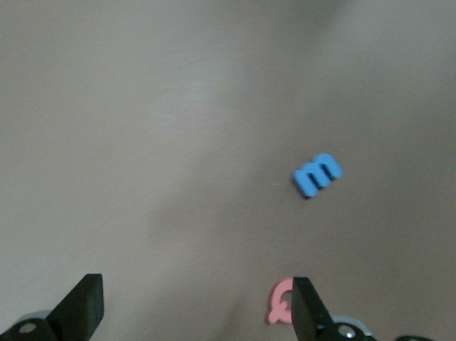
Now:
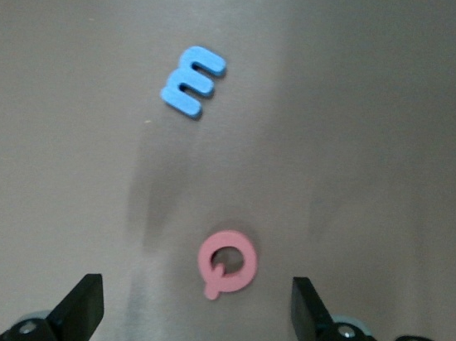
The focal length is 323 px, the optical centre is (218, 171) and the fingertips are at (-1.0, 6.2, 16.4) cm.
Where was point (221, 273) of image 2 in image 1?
[284, 307]
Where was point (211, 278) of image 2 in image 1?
[278, 308]
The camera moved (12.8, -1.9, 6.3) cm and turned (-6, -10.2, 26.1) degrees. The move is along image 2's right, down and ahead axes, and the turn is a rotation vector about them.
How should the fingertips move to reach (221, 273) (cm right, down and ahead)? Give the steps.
Match in image 1: (284, 307)
Lens distortion: small
With the camera's turn undone = (284, 307) rotated by (6, 10.2, -26.1) degrees = (391, 221)
Parallax in x = 391 - 221 = 170 px
Pixels from centre = 391 - 218 = 173 px
Depth = (focal length * move right - pixels from centre * move ahead) / parallax = (323 * 12.8 - 173 * 6.3) / 170 = (4134.4 - 1089.9) / 170 = 3044.5 / 170 = 17.9 cm
Right of the camera = (x - centre x) * depth / focal length = (221 - 218) * 17.9 / 323 = 0.2 cm
Down from the camera = (y - centre y) * depth / focal length = (273 - 171) * 17.9 / 323 = 5.7 cm
From the fingertips = (right, down, depth) - fingertips = (0.2, 5.7, 17.9) - (-1.0, 6.2, 16.4) = (1.2, -0.5, 1.5) cm
Would the fingertips close on that exact spot? no
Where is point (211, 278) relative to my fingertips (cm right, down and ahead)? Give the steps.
Match in image 1: (278, 308)
Lens distortion: small
With the camera's turn undone = (278, 308) rotated by (6, 10.2, -26.1) degrees = (385, 224)
Parallax in x = 385 - 211 = 174 px
Pixels from centre = 385 - 218 = 167 px
Depth = (focal length * move right - pixels from centre * move ahead) / parallax = (323 * 12.8 - 167 * 6.3) / 174 = (4134.4 - 1052.1) / 174 = 3082.3 / 174 = 17.7 cm
Right of the camera = (x - centre x) * depth / focal length = (211 - 218) * 17.7 / 323 = -0.4 cm
Down from the camera = (y - centre y) * depth / focal length = (278 - 171) * 17.7 / 323 = 5.9 cm
From the fingertips = (right, down, depth) - fingertips = (-0.4, 5.9, 17.7) - (-1.0, 6.2, 16.4) = (0.6, -0.3, 1.3) cm
Would the fingertips close on that exact spot? maybe
